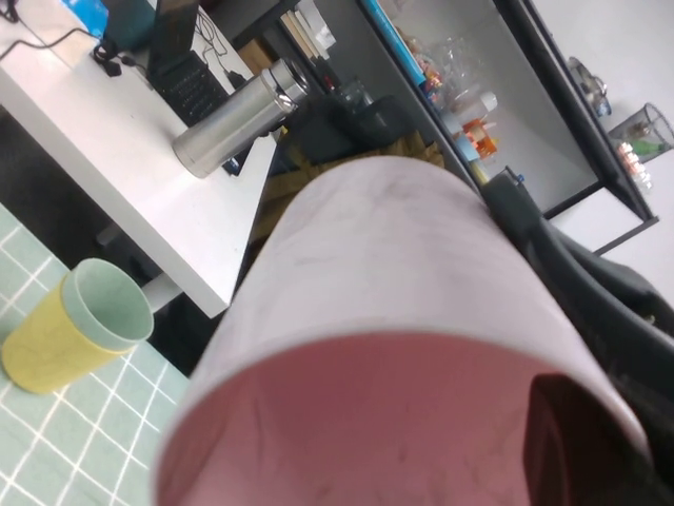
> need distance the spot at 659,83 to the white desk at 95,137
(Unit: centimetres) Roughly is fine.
252 cm
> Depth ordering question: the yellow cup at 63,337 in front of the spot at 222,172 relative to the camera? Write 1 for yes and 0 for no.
1
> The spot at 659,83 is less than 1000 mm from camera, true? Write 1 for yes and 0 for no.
0
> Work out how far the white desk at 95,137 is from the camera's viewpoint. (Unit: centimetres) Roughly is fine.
85 cm
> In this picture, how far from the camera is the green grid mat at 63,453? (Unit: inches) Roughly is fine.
20 in
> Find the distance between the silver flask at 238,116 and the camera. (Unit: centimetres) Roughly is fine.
103 cm
